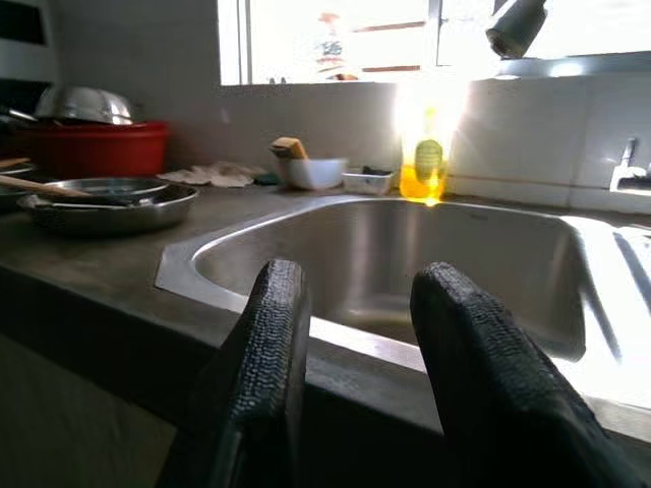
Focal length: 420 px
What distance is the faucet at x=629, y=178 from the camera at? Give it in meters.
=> approximately 0.483 meters
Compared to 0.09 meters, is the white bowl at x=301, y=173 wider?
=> no
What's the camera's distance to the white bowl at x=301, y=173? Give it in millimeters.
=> approximately 703 millimeters
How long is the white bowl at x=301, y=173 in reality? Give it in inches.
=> approximately 4.3 inches
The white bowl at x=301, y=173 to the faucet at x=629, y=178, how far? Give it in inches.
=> approximately 17.9 inches
